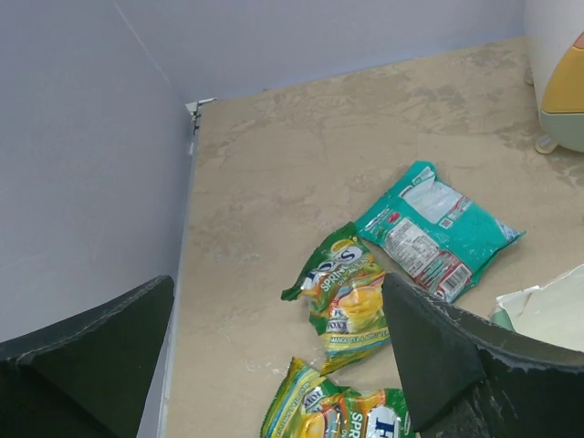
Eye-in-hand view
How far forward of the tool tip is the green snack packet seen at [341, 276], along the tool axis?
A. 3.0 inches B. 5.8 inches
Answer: B. 5.8 inches
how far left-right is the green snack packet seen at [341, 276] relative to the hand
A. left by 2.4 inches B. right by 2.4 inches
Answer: B. right by 2.4 inches
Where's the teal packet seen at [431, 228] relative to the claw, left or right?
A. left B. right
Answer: B. right
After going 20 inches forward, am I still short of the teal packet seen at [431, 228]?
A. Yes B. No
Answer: B. No
